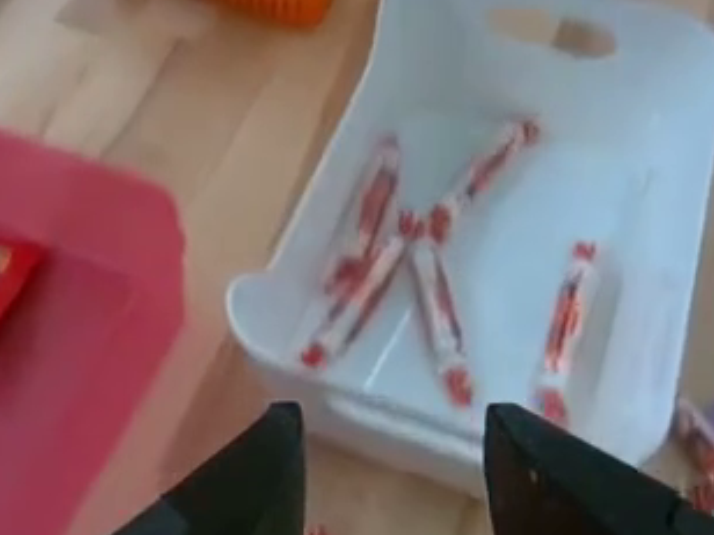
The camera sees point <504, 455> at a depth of 10 centimeters.
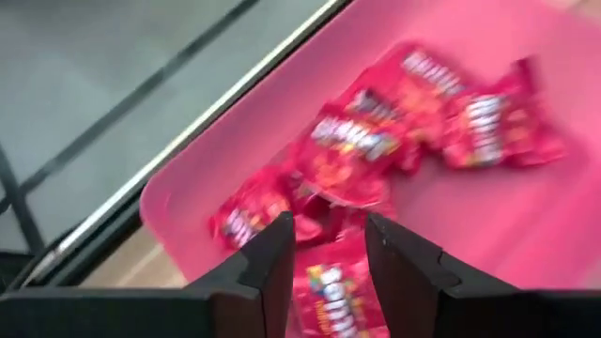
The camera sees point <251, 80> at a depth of 26 centimeters.
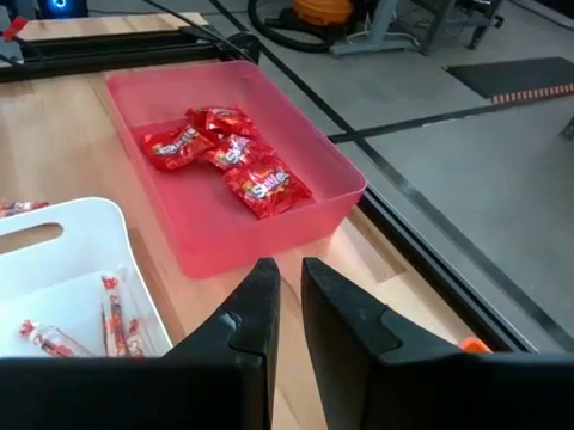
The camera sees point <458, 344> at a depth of 34 centimeters.
